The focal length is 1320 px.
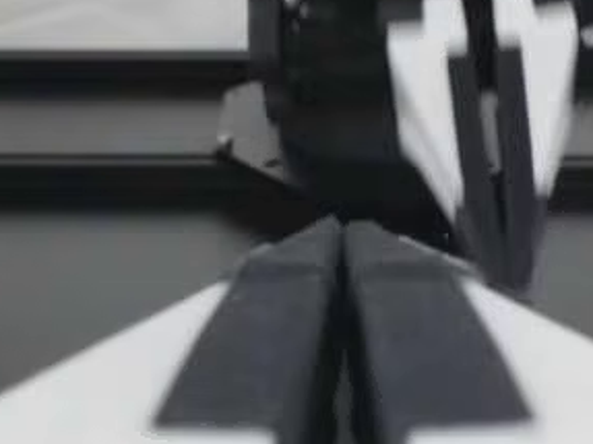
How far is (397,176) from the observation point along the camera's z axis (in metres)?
0.73

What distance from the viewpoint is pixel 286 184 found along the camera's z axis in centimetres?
74.3

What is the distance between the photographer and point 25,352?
0.64 meters

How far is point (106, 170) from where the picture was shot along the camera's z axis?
0.78 m

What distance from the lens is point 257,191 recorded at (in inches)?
30.24
